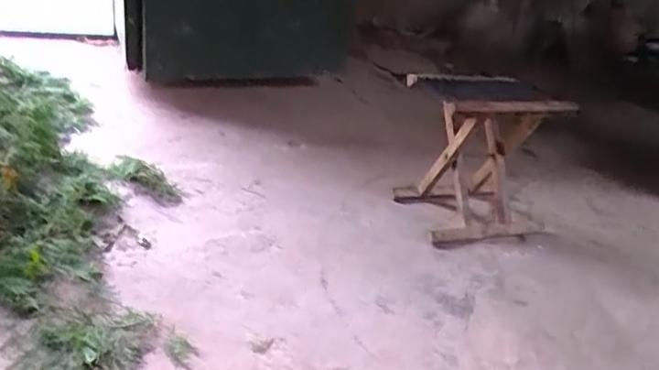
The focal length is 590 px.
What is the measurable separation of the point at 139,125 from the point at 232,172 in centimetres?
30.1

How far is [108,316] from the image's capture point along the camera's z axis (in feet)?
3.345

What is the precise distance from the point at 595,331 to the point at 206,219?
0.841 metres

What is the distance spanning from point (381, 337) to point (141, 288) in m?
0.464

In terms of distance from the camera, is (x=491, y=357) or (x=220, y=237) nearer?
(x=491, y=357)

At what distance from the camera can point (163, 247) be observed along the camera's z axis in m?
1.248

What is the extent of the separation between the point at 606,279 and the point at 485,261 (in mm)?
254

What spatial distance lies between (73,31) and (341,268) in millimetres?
1293

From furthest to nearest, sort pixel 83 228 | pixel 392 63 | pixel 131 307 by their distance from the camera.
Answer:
pixel 392 63 → pixel 83 228 → pixel 131 307

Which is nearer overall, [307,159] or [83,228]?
[83,228]

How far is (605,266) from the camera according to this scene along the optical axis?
1305 mm

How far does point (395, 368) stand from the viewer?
1039 mm

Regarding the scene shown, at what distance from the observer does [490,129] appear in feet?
4.410

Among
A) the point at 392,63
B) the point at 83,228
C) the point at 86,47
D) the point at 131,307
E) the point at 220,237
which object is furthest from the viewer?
the point at 392,63

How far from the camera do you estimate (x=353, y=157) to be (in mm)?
1662

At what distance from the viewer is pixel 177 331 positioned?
102.8cm

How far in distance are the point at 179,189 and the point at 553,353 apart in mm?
884

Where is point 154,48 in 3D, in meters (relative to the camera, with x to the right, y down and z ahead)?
(-0.508, -0.397, 1.714)

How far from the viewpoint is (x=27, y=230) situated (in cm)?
114.1

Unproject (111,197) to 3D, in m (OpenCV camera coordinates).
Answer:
(-0.479, 0.027, 1.296)

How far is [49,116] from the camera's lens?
1.445 meters

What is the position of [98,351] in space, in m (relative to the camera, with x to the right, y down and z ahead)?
(-0.372, 0.267, 0.951)

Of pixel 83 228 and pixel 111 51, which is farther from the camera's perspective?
pixel 111 51
